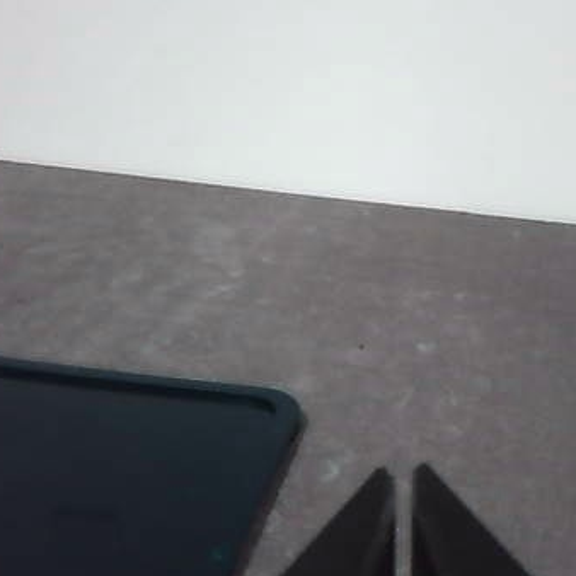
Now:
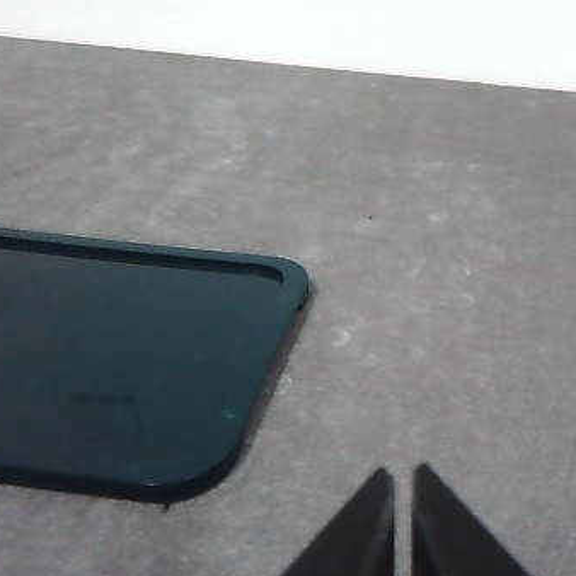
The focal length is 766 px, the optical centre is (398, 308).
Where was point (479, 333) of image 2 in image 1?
[465, 467]
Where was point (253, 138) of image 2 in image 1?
[249, 266]
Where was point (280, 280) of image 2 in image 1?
[271, 411]
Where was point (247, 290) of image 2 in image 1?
[240, 422]
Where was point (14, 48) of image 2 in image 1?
[24, 174]
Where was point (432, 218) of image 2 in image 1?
[420, 348]
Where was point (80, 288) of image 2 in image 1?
[77, 420]
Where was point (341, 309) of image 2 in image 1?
[331, 441]
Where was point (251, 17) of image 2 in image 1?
[252, 150]
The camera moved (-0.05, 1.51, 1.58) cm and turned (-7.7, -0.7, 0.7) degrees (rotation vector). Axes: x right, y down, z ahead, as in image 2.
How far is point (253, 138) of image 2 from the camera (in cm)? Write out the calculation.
In image 1: (249, 266)
Lens distortion: small
With the camera's turn undone = (249, 266) rotated by (7.7, 0.7, -0.7) degrees = (255, 163)
Disparity in y = 163 − 138 = 25 px
Pixels from centre = 163 − 308 = -145 px
Depth = (focal length × move down − pixels from centre × move ahead) / disparity = (766 × 1.51 − (-145) × 1.58) / 25 = (1156.66 − (-229.1)) / 25 = 1385.76 / 25 = 55.4 cm
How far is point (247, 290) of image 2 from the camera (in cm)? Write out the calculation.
In image 1: (240, 422)
Lens distortion: small
With the camera's turn undone = (240, 422) rotated by (7.7, 0.7, -0.7) degrees = (252, 320)
Disparity in y = 320 − 290 = 30 px
Pixels from centre = 320 − 308 = 12 px
Depth = (focal length × move down − pixels from centre × move ahead) / disparity = (766 × 1.51 − 12 × 1.58) / 30 = (1156.66 − 18.96) / 30 = 1137.7 / 30 = 37.9 cm
